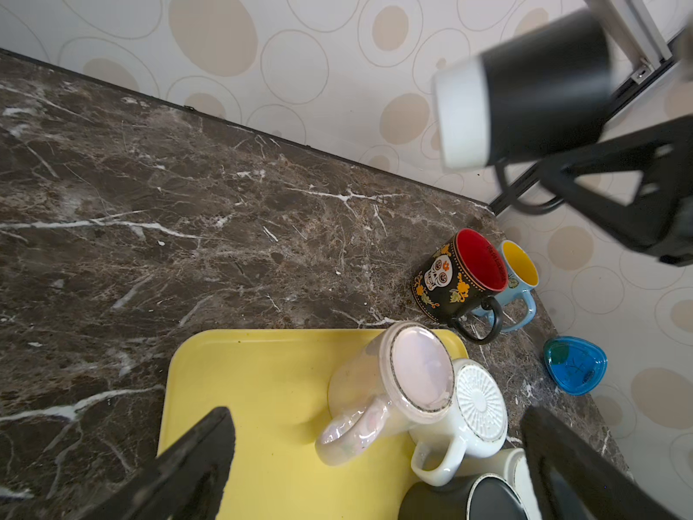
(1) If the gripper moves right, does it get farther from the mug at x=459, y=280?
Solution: no
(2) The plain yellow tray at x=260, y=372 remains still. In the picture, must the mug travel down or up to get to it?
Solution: down
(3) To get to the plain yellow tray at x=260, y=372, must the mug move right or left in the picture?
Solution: left
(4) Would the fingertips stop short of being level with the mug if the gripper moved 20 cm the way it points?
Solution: yes
